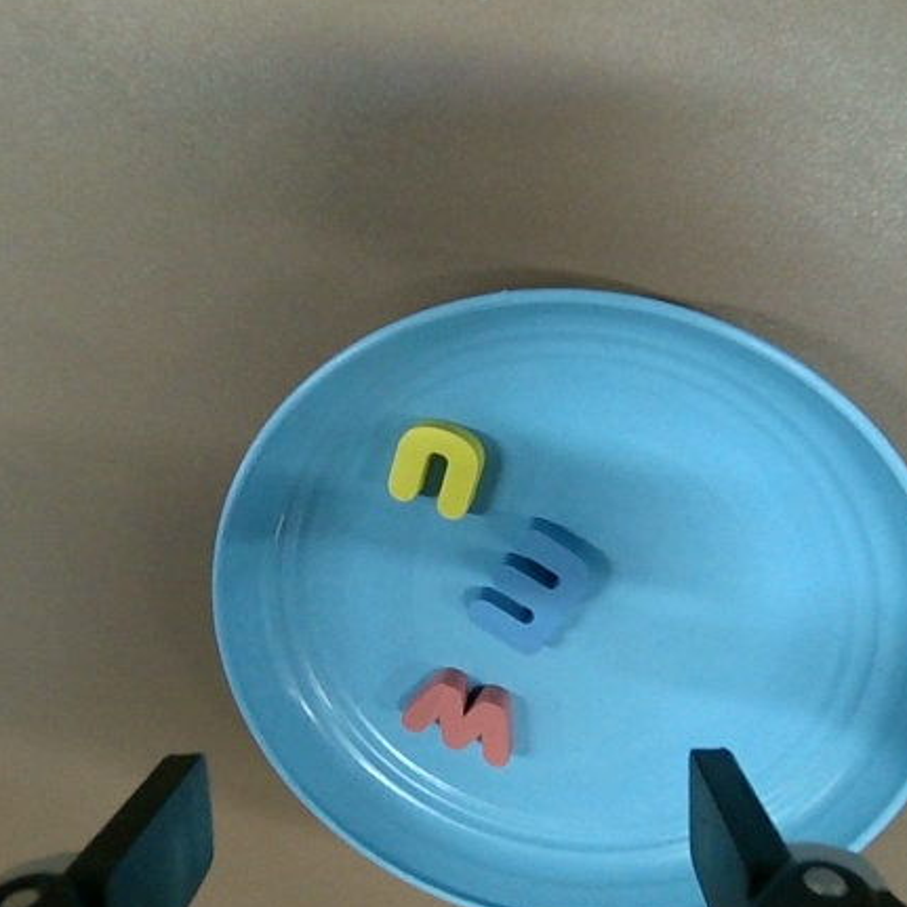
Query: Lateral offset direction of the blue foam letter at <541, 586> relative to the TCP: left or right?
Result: Right!
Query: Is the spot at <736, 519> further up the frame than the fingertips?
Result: Yes.
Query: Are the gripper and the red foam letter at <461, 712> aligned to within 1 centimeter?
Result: No
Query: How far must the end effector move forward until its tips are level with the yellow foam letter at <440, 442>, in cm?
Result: Something like 6.0 centimeters.
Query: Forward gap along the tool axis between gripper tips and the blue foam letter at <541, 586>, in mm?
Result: About 63 millimeters along the axis.
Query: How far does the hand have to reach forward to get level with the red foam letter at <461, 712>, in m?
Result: Around 0.080 meters to go.
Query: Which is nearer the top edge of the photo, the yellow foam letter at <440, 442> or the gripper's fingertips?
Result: The yellow foam letter at <440, 442> is closer to the top edge than the gripper's fingertips.
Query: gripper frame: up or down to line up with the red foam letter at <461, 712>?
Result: Move the gripper down.
